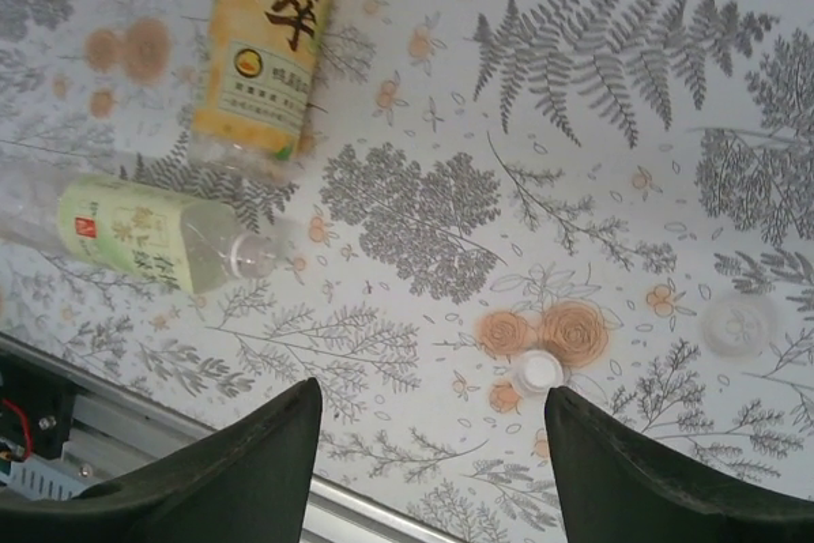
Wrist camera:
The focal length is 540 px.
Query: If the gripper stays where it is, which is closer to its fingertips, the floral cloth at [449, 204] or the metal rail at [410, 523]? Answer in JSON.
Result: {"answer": "floral cloth"}
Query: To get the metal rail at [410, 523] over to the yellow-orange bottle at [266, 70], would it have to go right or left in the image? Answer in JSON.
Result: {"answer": "left"}
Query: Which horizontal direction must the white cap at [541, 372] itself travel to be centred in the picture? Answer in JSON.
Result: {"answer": "left"}
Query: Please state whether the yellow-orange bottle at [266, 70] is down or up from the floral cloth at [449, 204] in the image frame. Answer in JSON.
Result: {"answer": "up"}
